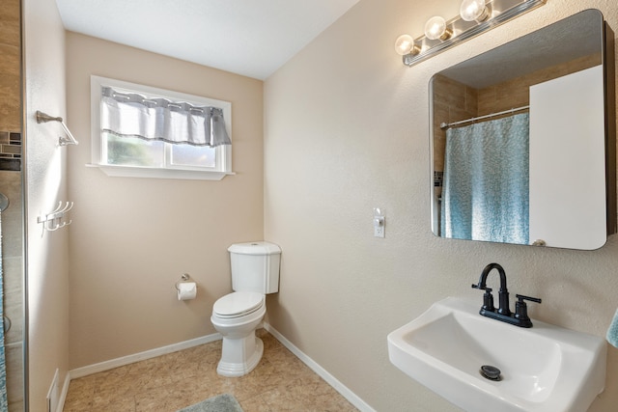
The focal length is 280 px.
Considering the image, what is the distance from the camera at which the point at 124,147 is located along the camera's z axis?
2.26 meters

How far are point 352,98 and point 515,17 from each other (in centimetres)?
87

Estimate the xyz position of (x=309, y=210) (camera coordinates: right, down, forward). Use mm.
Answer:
(4, 38, 2195)

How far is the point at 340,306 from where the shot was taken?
1901 mm

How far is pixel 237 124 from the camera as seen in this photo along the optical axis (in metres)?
2.69

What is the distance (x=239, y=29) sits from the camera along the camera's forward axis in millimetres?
1984

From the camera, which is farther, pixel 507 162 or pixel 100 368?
pixel 100 368

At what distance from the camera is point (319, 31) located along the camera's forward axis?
2020 mm

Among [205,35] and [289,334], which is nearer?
[205,35]

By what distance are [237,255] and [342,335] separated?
1.17 metres

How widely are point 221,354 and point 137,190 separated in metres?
1.50

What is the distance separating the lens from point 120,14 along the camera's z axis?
1.84 meters

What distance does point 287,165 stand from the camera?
2.46m

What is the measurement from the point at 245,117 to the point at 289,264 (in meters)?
1.47

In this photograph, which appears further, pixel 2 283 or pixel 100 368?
pixel 100 368

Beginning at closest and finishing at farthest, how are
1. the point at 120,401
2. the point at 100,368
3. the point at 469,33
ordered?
the point at 469,33 → the point at 120,401 → the point at 100,368

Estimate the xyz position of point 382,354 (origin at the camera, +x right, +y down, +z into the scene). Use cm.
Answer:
(42, 84, 160)

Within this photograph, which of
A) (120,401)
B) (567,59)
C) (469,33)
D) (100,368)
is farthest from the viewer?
(100,368)

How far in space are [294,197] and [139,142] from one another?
52.6 inches

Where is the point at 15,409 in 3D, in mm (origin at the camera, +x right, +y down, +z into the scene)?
(-1123, 781, 1083)

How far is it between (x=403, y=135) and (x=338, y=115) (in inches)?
22.3

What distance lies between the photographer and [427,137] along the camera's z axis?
1357mm

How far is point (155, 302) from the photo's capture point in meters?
2.34
